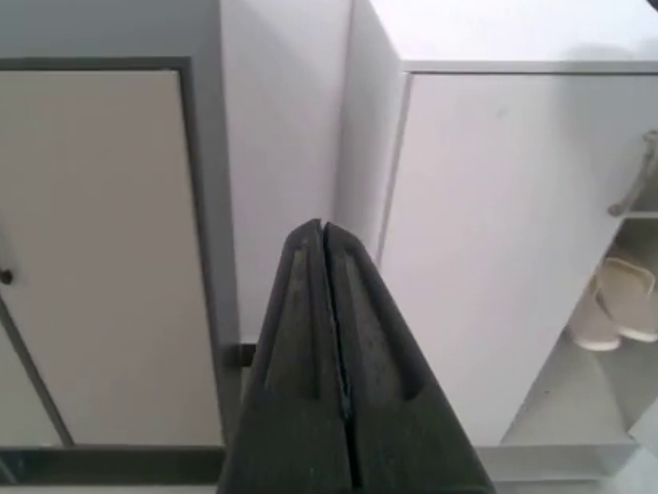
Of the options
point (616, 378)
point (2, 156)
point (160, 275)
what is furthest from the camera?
point (616, 378)

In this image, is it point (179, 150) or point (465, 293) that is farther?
point (465, 293)

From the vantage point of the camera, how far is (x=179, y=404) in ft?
2.387

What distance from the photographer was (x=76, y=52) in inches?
16.63

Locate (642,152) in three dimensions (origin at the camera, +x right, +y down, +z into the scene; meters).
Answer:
(0.289, -0.087, 0.511)

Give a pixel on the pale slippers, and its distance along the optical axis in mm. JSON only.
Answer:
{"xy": [620, 304], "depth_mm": 794}

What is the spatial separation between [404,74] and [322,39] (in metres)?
0.282

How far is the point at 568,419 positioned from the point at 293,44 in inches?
29.08

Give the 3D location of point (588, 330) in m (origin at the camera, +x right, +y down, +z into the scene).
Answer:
(0.357, 0.117, 0.752)

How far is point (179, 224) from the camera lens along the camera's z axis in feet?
1.729

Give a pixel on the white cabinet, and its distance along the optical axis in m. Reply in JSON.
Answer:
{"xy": [491, 240], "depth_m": 0.568}

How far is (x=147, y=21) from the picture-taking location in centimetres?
48.6

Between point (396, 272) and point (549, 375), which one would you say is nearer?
point (396, 272)

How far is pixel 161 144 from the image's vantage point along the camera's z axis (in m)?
0.468

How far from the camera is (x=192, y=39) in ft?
1.492

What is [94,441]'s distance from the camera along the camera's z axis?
774mm

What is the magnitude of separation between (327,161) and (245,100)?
0.156 meters

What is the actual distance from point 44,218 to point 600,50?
1.777 feet

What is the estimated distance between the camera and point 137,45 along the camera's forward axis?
0.440 m
